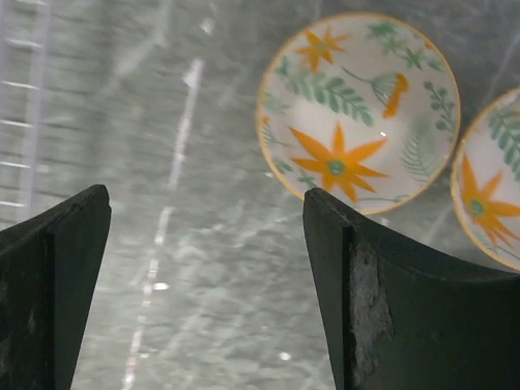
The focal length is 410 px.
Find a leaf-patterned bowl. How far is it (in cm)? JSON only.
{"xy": [359, 99], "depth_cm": 29.3}
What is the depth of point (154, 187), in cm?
31.1
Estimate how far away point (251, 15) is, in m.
0.295
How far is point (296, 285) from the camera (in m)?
0.315
